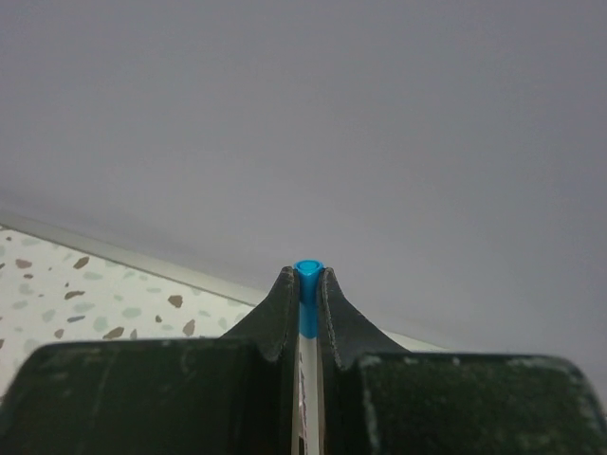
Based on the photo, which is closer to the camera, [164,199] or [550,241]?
[550,241]

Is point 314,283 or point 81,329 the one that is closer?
point 314,283

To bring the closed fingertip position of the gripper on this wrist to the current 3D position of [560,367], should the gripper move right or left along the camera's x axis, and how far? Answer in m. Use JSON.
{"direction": "right", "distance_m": 0.024}

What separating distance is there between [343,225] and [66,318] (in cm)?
30.4

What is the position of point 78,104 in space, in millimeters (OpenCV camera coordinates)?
(-235, -130, 372)

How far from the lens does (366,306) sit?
45.1 centimetres

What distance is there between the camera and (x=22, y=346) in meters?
0.357

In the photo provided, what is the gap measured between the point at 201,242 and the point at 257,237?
7.9cm

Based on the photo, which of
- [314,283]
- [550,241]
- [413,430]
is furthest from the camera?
[550,241]

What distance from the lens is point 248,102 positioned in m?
0.325

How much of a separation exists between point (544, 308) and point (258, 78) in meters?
0.361

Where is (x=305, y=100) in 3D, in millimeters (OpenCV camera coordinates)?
(-4, -111, 311)

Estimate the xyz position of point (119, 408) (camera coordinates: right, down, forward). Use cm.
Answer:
(-1.6, 1.5, 3.1)

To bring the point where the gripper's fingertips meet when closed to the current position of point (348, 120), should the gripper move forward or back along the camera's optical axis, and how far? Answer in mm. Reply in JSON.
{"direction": "forward", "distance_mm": 163}

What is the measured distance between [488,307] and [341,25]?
1.040 feet

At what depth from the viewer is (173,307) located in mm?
414

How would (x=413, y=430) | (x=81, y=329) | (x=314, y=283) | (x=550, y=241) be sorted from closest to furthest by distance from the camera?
(x=413, y=430) < (x=314, y=283) < (x=550, y=241) < (x=81, y=329)

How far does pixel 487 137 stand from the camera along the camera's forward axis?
0.958ft

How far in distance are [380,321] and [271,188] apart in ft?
0.697

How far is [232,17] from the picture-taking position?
284mm

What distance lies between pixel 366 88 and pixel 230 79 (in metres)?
0.115

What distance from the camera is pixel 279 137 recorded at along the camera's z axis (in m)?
0.339

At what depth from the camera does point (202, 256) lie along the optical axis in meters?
0.468

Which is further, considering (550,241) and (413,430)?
(550,241)

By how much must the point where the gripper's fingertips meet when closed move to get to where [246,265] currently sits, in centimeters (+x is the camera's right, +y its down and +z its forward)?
(-7.8, 2.2, 31.0)

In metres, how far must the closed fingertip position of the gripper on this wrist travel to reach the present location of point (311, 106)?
0.205

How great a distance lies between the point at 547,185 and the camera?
303 millimetres
